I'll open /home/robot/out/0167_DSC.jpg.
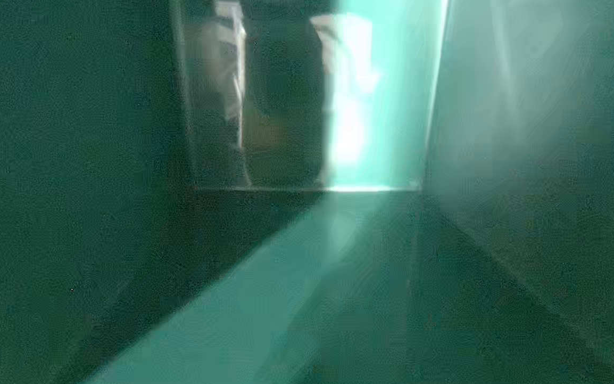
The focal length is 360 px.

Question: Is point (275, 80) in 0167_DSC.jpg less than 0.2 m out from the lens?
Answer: Yes.

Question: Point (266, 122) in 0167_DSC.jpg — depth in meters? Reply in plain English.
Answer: Point (266, 122) in 0167_DSC.jpg is at a depth of 0.092 m.

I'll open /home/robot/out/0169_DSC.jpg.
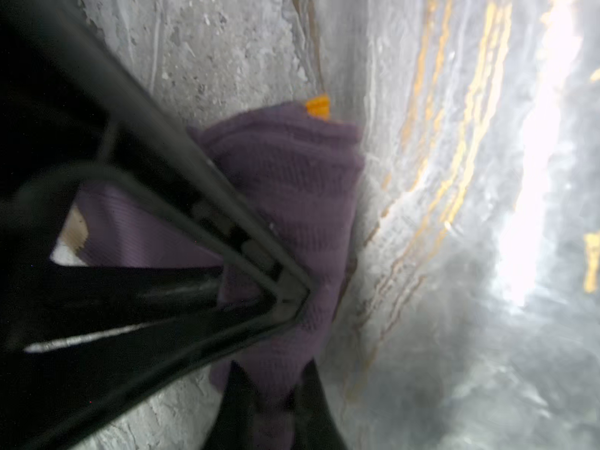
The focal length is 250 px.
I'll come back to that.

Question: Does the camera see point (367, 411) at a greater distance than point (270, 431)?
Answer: Yes.

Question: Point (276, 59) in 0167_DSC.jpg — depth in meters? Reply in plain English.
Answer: Relative to the camera, point (276, 59) in 0167_DSC.jpg sits at a depth of 0.089 m.

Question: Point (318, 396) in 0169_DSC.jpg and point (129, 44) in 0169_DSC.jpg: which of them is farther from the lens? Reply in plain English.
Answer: When point (318, 396) in 0169_DSC.jpg and point (129, 44) in 0169_DSC.jpg are compared by camera distance, the farther is point (129, 44) in 0169_DSC.jpg.

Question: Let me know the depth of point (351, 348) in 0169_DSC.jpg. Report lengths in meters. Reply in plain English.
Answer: Point (351, 348) in 0169_DSC.jpg appears at a camera distance of 0.099 m.

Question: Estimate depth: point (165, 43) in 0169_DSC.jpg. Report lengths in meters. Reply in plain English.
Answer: In camera coordinates, point (165, 43) in 0169_DSC.jpg has a depth of 0.087 m.

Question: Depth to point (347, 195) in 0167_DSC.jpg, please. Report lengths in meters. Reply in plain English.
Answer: The distance from the camera to point (347, 195) in 0167_DSC.jpg is 0.093 m.

